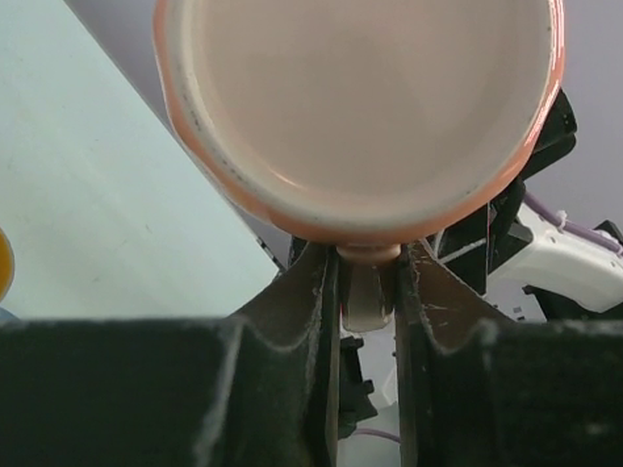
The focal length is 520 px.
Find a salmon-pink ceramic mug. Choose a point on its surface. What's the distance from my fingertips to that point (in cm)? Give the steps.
Where the fingertips would meet: pixel (369, 225), depth: about 14.9 cm
Salmon-pink ceramic mug: pixel (359, 16), depth: about 9.8 cm
Forward = object depth - fingertip depth = 9.8 - 14.9 = -5.1 cm
Right of the fingertips: about -0.1 cm
Down from the fingertips: about -4.6 cm
Straight-line distance = sqrt(forward^2 + right^2 + down^2) = sqrt((-5.1)^2 + (-0.1)^2 + (-4.6)^2) = 6.9 cm
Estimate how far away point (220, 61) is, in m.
0.099
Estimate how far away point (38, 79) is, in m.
0.580
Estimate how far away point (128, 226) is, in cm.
57.6
